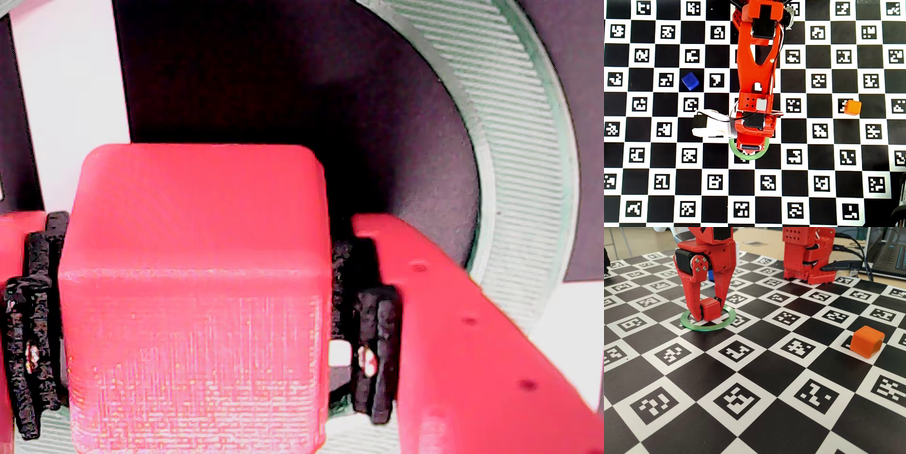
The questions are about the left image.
the spot at pixel (394, 79) distance from viewpoint (millimeters) = 118
range to the spot at pixel (431, 135) (millimeters) = 123
viewer distance to the spot at pixel (324, 59) (millimeters) = 115
